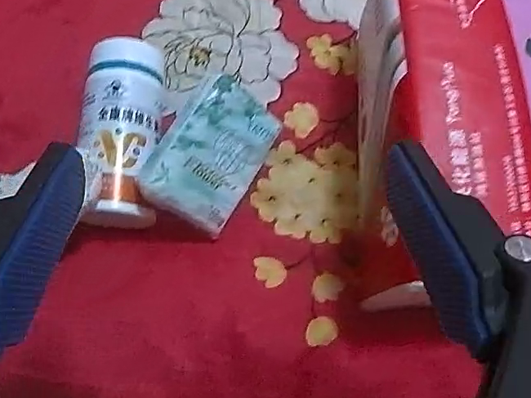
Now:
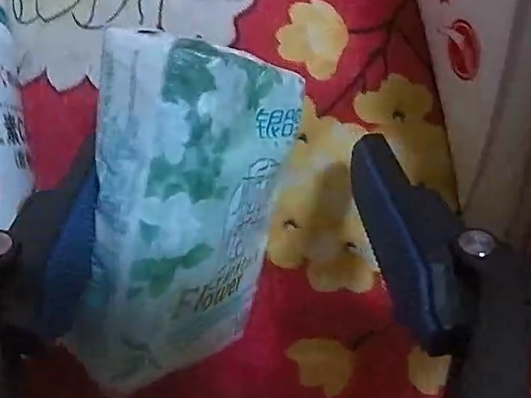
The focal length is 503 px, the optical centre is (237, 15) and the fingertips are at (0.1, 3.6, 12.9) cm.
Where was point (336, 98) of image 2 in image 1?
[306, 147]
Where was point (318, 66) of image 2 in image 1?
[300, 131]
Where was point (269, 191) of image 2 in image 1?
[246, 155]
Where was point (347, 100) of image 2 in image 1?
[311, 149]
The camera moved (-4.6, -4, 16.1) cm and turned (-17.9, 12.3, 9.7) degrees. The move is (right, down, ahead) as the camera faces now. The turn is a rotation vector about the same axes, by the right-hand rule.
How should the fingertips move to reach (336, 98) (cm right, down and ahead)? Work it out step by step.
Same point in image 1: (306, 147)
Lens distortion: small
Without the rotation = (306, 147) rotated by (17.9, -12.3, -9.7) degrees = (204, -17)
Shift in x = 204 - 336 = -132 px
Pixels from centre = 204 - 237 = -33 px
Depth = (focal length · move right - pixels from centre · move ahead) / shift = (503 · (-4.6) - (-33) · 16.1) / (-132) = (-2313.8 - (-531.3)) / (-132) = -1782.5 / (-132) = 13.5 cm
Right of the camera = (x - centre x) · depth / focal length = (336 - 237) · 13.5 / 503 = 2.7 cm
Down from the camera = (y - centre y) · depth / focal length = (98 - 15) · 13.5 / 503 = 2.2 cm
Offset = (right, down, depth) - fingertips = (2.7, 2.2, 13.5) - (0.1, 3.6, 12.9) = (2.6, -1.4, 0.6) cm
Between the fingers? maybe
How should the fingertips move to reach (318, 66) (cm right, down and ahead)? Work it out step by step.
Same point in image 1: (300, 131)
Lens distortion: small
Without the rotation = (300, 131) rotated by (17.9, -12.3, -9.7) degrees = (196, -31)
Shift in x = 196 - 318 = -122 px
Pixels from centre = 196 - 237 = -41 px
Depth = (focal length · move right - pixels from centre · move ahead) / shift = (503 · (-4.6) - (-41) · 16.1) / (-122) = (-2313.8 - (-660.1)) / (-122) = -1653.7 / (-122) = 13.6 cm
Right of the camera = (x - centre x) · depth / focal length = (318 - 237) · 13.6 / 503 = 2.2 cm
Down from the camera = (y - centre y) · depth / focal length = (66 - 15) · 13.6 / 503 = 1.4 cm
Offset = (right, down, depth) - fingertips = (2.2, 1.4, 13.6) - (0.1, 3.6, 12.9) = (2.1, -2.2, 0.7) cm
Between the fingers? no
